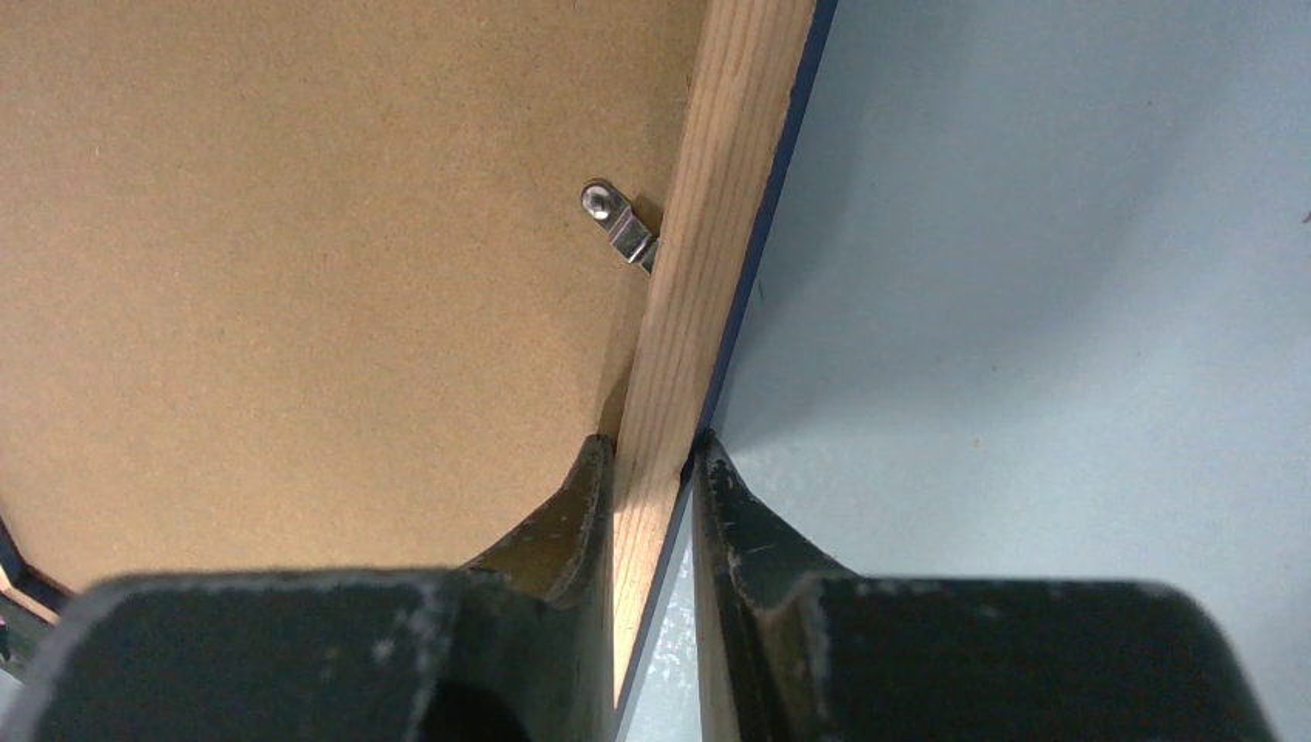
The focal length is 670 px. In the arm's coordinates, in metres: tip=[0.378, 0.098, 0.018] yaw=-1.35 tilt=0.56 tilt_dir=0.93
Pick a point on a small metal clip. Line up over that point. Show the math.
Small metal clip: at (608, 207)
Going straight down, the gripper lands at: (662, 445)
Error right in the picture: about -0.011 m
Error up in the picture: about 0.054 m
Picture right, in the arm's axes = (cos(yaw), sin(yaw)) = (cos(-1.35), sin(-1.35)) = (0.219, -0.976)
Picture up, in the arm's axes = (-sin(yaw), cos(yaw)) = (0.976, 0.219)
Move = error right * picture right + error up * picture up = -0.011 * (0.219, -0.976) + 0.054 * (0.976, 0.219) = (0.050, 0.023) m
Target = tip + move = (0.378, 0.098) + (0.050, 0.023) = (0.428, 0.121) m
Distance to move = sqrt(0.050^2 + 0.023^2) = 0.055 m
Lined up already (within 0.02 m)? 0.055 >= 0.02, so no
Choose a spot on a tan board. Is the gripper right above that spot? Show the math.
Tan board: at (320, 294)
Going straight down, the gripper lands at: (662, 445)
Error right in the picture: about -0.091 m
Error up in the picture: about 0.025 m
Picture right, in the arm's axes = (cos(yaw), sin(yaw)) = (cos(-1.35), sin(-1.35)) = (0.219, -0.976)
Picture up, in the arm's axes = (-sin(yaw), cos(yaw)) = (0.976, 0.219)
Move = error right * picture right + error up * picture up = -0.091 * (0.219, -0.976) + 0.025 * (0.976, 0.219) = (0.004, 0.094) m
Target = tip + move = (0.378, 0.098) + (0.004, 0.094) = (0.382, 0.192) m
Distance to move = sqrt(0.004^2 + 0.094^2) = 0.094 m
Lined up (within 0.02 m)? 0.094 >= 0.02, so no
